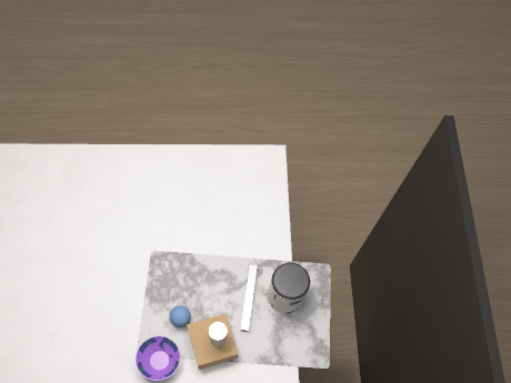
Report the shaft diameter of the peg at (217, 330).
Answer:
roughly 3 cm
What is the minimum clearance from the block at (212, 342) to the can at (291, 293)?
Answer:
roughly 9 cm
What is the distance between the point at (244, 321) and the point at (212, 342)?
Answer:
roughly 10 cm
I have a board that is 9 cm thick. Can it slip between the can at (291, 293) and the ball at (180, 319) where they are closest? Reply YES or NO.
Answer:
YES
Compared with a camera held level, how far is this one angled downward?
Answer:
roughly 62 degrees
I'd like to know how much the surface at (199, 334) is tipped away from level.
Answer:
roughly 0 degrees
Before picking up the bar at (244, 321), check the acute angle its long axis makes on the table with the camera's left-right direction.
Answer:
roughly 83 degrees
